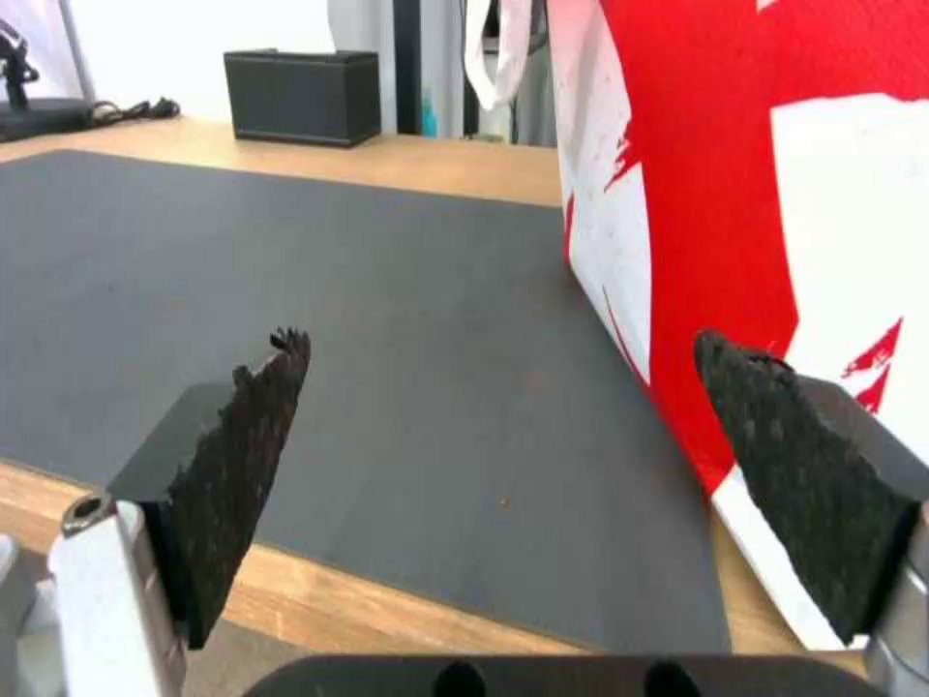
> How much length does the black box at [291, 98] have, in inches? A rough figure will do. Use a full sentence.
In the real world, the longest dimension of the black box at [291, 98] is about 9 in.
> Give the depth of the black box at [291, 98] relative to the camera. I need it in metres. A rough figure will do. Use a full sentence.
Relative to the camera, the black box at [291, 98] sits at a depth of 0.71 m.
